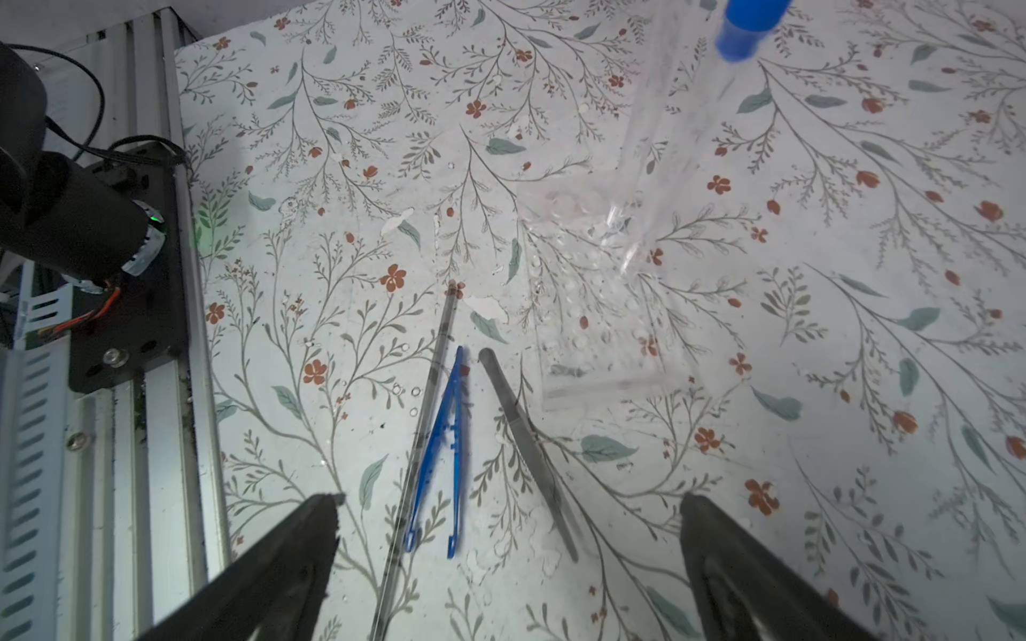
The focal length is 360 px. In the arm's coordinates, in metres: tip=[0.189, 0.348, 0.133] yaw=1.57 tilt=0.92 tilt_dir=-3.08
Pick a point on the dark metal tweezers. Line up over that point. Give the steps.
Dark metal tweezers: pixel (528, 438)
Going straight down, the gripper lands at: (522, 504)
Error right in the picture ≈ 0.005 m
Error up in the picture ≈ 0.032 m
Picture right, in the arm's axes = (cos(yaw), sin(yaw)) = (cos(1.57), sin(1.57)) = (0.001, 1.000)
Picture up, in the arm's axes = (-sin(yaw), cos(yaw)) = (-1.000, 0.001)
Move = error right × picture right + error up × picture up = 0.005 × (0.001, 1.000) + 0.032 × (-1.000, 0.001) = (-0.032, 0.005) m
New position = tip + move = (0.189, 0.348) + (-0.032, 0.005) = (0.157, 0.353) m
Length of the move = √((-0.032)² + 0.005²) = 0.032 m
Already lined up (within 0.02 m)? 0.032 ≥ 0.02, so no
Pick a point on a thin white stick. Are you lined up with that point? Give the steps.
Thin white stick: pixel (420, 442)
Going straight down, the gripper lands at: (522, 504)
Error right in the picture ≈ -0.060 m
Error up in the picture ≈ 0.032 m
Picture right, in the arm's axes = (cos(yaw), sin(yaw)) = (cos(1.57), sin(1.57)) = (0.001, 1.000)
Picture up, in the arm's axes = (-sin(yaw), cos(yaw)) = (-1.000, 0.001)
Move = error right × picture right + error up × picture up = -0.060 × (0.001, 1.000) + 0.032 × (-1.000, 0.001) = (-0.032, -0.060) m
New position = tip + move = (0.189, 0.348) + (-0.032, -0.060) = (0.157, 0.288) m
Length of the move = √((-0.032)² + (-0.060)²) = 0.068 m
Lined up (within 0.02 m)? 0.068 ≥ 0.02, so no
